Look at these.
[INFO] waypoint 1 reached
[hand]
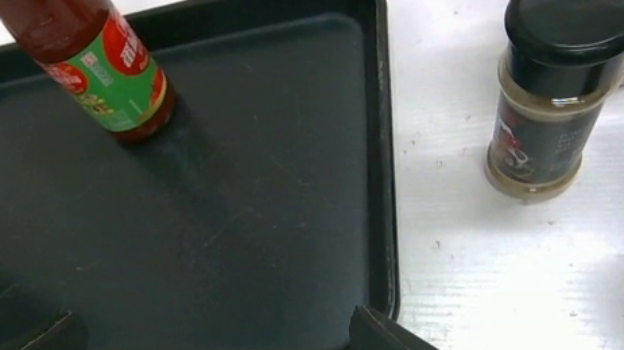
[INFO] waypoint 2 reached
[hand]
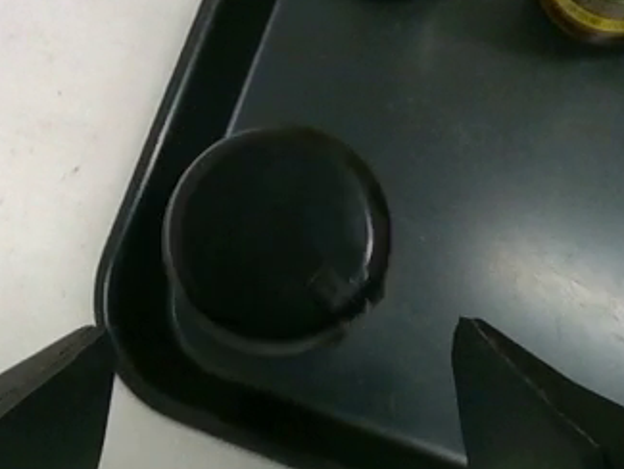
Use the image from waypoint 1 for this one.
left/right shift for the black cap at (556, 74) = Right: 11.1 cm
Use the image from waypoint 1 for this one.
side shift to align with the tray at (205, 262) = Left: 1.0 cm
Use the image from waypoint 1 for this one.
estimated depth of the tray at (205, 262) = 29.8 cm
